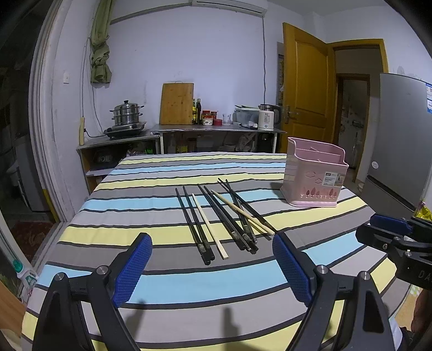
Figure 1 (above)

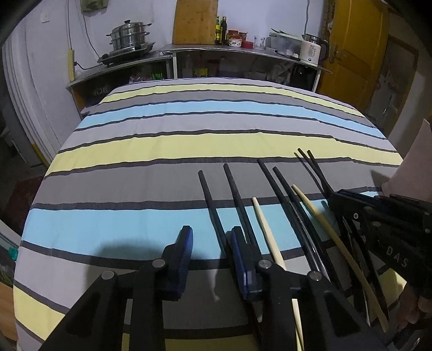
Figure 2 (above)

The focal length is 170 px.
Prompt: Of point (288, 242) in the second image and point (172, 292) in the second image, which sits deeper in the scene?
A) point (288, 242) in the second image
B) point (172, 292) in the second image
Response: A) point (288, 242) in the second image

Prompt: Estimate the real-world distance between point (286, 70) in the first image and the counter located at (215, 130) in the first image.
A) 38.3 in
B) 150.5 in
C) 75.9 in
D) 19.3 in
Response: A) 38.3 in

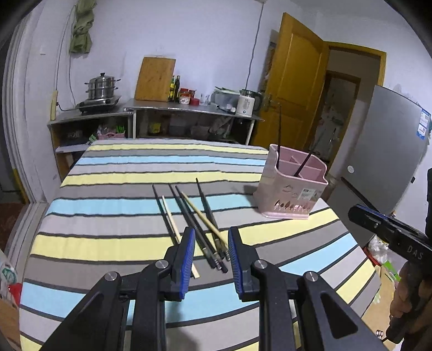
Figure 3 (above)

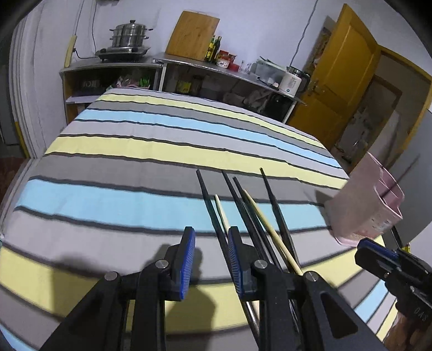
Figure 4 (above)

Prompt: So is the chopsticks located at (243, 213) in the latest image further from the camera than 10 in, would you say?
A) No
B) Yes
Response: A) No

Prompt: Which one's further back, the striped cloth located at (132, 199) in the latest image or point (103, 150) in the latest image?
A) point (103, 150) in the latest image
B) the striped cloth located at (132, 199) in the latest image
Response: A) point (103, 150) in the latest image

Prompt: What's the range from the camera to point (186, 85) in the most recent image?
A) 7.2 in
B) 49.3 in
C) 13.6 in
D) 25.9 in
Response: B) 49.3 in

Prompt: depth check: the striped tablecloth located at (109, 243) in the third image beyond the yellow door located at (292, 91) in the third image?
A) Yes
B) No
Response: B) No

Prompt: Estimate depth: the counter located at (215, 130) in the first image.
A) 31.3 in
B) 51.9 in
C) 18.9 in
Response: B) 51.9 in

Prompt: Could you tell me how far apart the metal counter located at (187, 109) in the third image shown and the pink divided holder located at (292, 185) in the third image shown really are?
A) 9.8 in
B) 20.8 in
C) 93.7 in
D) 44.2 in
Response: D) 44.2 in

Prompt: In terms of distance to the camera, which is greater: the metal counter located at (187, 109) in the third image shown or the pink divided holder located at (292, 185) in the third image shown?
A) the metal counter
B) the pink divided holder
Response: A) the metal counter

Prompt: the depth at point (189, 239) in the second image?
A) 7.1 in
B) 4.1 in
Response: B) 4.1 in

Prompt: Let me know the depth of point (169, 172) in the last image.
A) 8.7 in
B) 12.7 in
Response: A) 8.7 in

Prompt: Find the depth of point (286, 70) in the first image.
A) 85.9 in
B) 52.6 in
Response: B) 52.6 in

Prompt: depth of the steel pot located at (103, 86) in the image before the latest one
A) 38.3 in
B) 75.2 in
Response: A) 38.3 in

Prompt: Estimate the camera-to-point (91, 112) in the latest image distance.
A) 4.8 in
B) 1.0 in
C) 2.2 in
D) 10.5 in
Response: D) 10.5 in

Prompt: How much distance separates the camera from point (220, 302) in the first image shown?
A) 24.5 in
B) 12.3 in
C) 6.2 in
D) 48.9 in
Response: C) 6.2 in

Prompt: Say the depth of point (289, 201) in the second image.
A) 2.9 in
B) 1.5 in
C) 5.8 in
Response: C) 5.8 in

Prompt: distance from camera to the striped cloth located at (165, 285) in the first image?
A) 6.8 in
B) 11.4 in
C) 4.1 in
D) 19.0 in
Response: A) 6.8 in

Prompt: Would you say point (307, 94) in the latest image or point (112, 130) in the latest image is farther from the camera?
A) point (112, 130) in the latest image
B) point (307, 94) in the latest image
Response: B) point (307, 94) in the latest image

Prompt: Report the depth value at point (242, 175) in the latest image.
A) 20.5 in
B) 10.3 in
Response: B) 10.3 in

